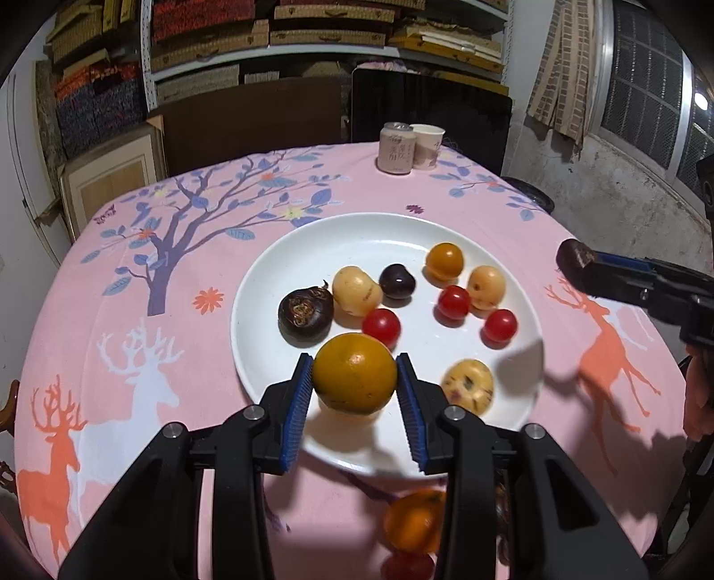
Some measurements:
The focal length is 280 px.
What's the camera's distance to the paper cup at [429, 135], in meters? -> About 0.435 m.
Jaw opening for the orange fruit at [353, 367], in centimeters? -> Probably around 3.5 cm.
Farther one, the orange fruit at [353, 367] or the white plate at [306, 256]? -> The white plate, I'd say.
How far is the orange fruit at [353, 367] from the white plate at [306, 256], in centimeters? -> I'd say 17.9 cm.
